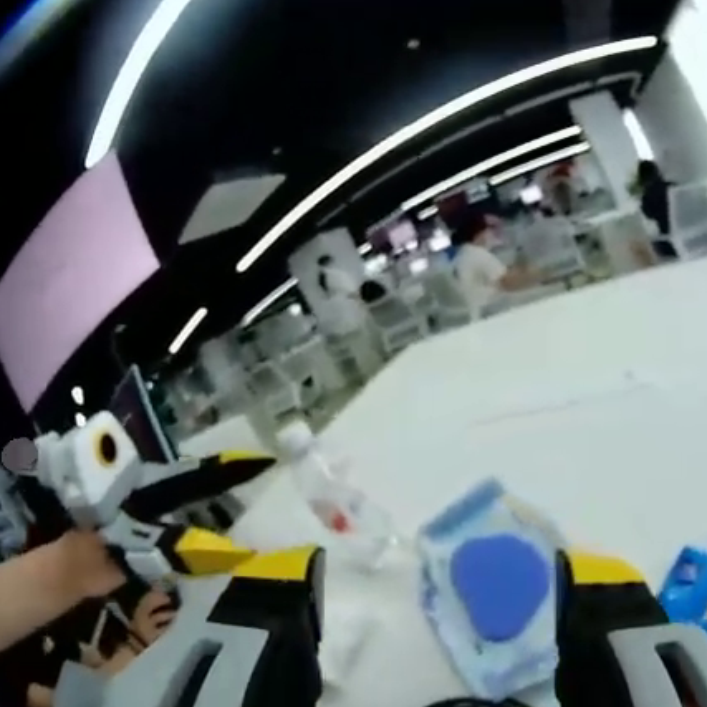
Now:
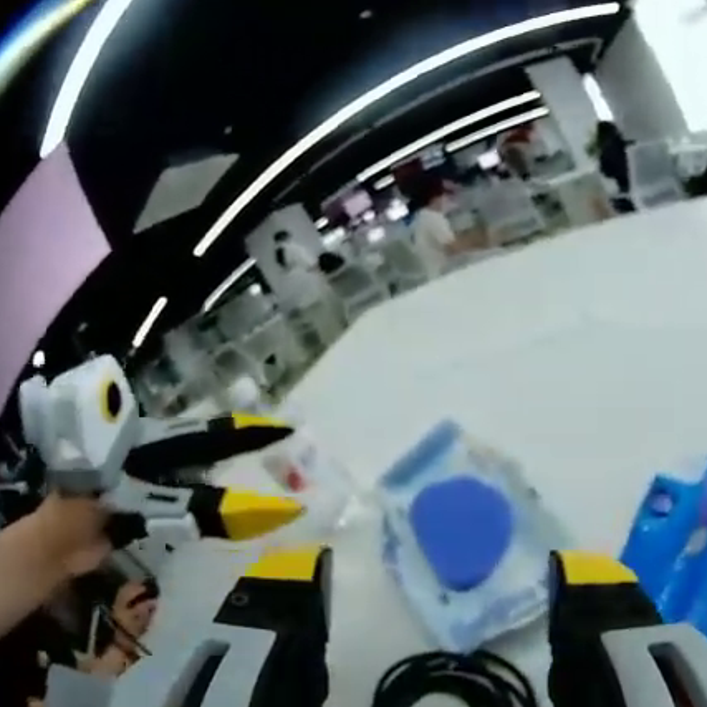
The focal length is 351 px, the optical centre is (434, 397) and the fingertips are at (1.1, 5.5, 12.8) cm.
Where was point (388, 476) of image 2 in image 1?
[430, 526]
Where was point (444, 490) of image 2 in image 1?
[485, 546]
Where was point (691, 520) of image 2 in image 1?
out of view
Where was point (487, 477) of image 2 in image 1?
[527, 536]
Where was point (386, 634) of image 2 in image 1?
[420, 678]
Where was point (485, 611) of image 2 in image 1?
[517, 663]
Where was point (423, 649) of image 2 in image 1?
[455, 695]
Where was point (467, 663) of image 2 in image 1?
out of view
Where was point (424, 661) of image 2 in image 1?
[453, 704]
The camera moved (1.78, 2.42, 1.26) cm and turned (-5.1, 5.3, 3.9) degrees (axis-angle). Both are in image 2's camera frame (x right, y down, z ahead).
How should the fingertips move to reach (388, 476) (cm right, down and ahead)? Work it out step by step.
Same point in image 1: (430, 526)
Lens distortion: too large to triangulate
Estimated depth ≈ 33.9 cm
Right of the camera ≈ -4.6 cm
Down from the camera ≈ 7.8 cm
From the fingertips = (right, down, depth) − fingertips = (-4.6, 7.8, 33.9) − (1.1, 5.5, 12.8) = (-5.7, 2.3, 21.1) cm
Is that point where the fingertips would close? no
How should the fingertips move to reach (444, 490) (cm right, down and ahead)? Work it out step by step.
Same point in image 1: (485, 546)
Lens distortion: too large to triangulate
Estimated depth ≈ 29.3 cm
Right of the camera ≈ 0.9 cm
Down from the camera ≈ 8.0 cm
From the fingertips = (right, down, depth) − fingertips = (0.9, 8.0, 29.3) − (1.1, 5.5, 12.8) = (-0.2, 2.5, 16.5) cm
Is that point where the fingertips would close? no
